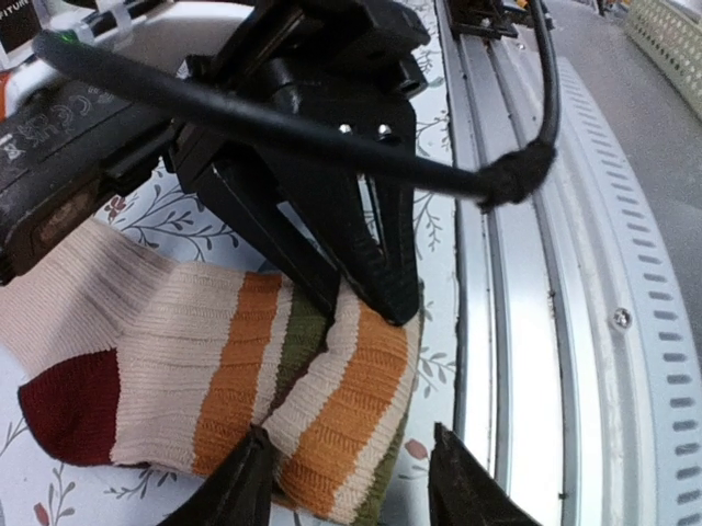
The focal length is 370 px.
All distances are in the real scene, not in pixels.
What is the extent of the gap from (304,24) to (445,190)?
64 mm

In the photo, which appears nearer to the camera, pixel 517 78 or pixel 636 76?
pixel 517 78

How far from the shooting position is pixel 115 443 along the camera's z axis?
10.5 cm

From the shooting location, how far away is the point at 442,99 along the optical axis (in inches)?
9.25

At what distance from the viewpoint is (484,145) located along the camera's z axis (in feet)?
0.675

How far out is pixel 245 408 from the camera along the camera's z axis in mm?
107

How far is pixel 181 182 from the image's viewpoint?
0.128 metres

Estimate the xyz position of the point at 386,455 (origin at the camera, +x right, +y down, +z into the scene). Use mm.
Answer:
(11, 55, 94)

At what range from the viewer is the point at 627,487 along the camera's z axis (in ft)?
0.319

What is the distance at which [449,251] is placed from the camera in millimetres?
163

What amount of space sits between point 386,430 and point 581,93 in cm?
30.3

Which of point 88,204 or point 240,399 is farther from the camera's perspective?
point 240,399

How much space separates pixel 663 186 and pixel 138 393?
0.315 meters

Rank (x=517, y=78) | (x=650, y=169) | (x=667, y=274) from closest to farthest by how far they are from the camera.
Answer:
(x=667, y=274) → (x=650, y=169) → (x=517, y=78)

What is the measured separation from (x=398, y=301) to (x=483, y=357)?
0.048 metres

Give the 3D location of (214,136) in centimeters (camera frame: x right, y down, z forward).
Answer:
(-4.2, -3.8, 10.8)

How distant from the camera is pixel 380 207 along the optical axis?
4.92 inches

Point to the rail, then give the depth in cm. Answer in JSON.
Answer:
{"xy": [548, 329], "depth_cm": 14.0}
